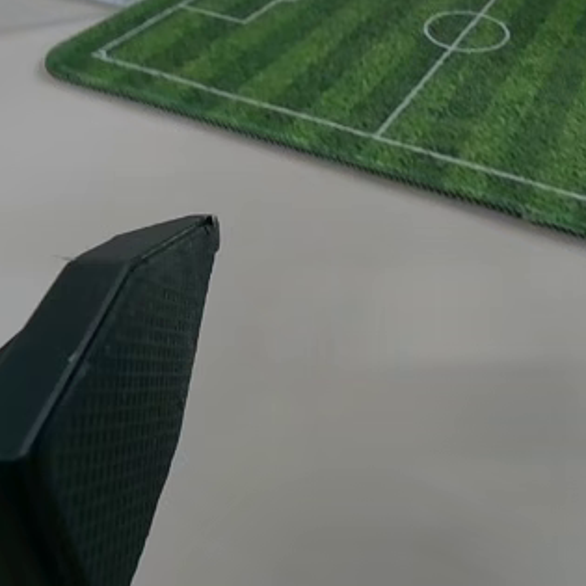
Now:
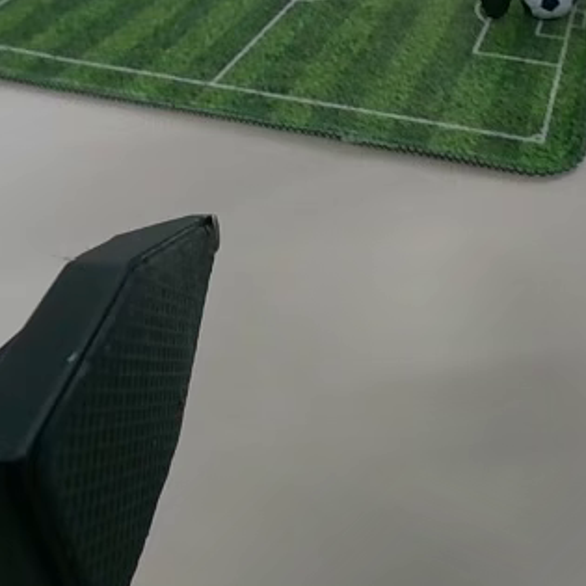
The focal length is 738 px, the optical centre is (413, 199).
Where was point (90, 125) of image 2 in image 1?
[248, 170]
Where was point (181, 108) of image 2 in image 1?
[344, 161]
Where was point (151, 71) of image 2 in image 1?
[311, 115]
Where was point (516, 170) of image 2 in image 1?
out of view
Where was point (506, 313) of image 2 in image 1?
out of view
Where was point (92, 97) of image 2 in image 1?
[248, 138]
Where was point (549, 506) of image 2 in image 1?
out of view
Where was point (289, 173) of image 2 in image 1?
[467, 251]
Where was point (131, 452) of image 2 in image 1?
on the gripper
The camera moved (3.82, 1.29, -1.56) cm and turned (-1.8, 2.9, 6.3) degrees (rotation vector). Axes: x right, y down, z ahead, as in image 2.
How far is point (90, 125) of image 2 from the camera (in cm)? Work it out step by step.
Match in image 1: (248, 170)
Lens distortion: small
Without the rotation = (248, 170) rotated by (1.8, -2.9, -6.3) degrees = (205, 167)
Disparity in x = 205 - 90 = 115 px
Pixels from centre = 205 - 413 = -208 px
Depth = (focal length * move right - pixels from centre * move ahead) / disparity = (738 * 3.82 - (-208) * (-1.56)) / 115 = (2819.16 - 324.48) / 115 = 2494.68 / 115 = 21.7 cm
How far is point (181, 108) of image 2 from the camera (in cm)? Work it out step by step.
Match in image 1: (344, 161)
Lens distortion: small
Without the rotation = (344, 161) rotated by (1.8, -2.9, -6.3) degrees = (301, 147)
Disparity in x = 301 - 181 = 120 px
Pixels from centre = 301 - 413 = -112 px
Depth = (focal length * move right - pixels from centre * move ahead) / disparity = (738 * 3.82 - (-112) * (-1.56)) / 120 = (2819.16 - 174.72) / 120 = 2644.44 / 120 = 22.0 cm
